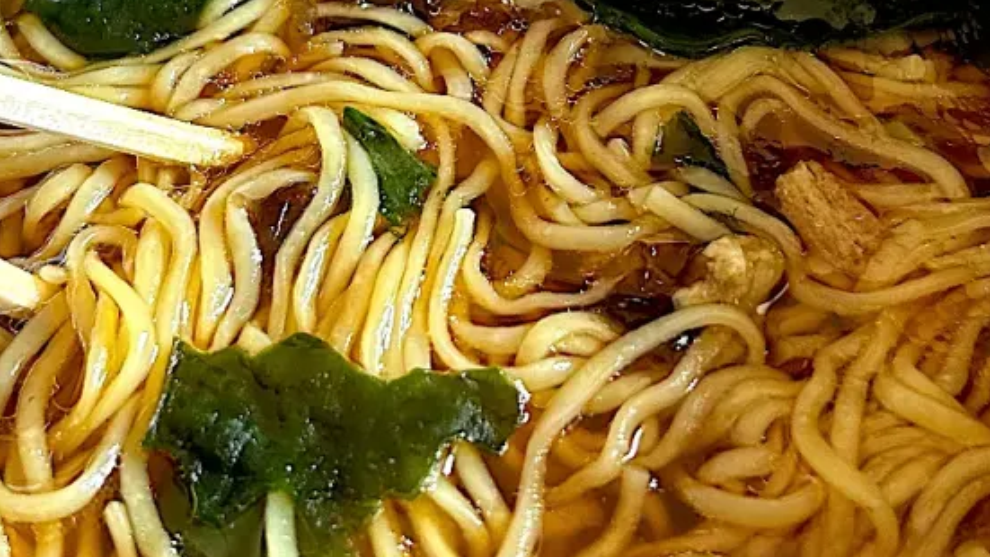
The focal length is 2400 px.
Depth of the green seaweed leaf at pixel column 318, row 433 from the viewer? Depth: 28.8 cm.
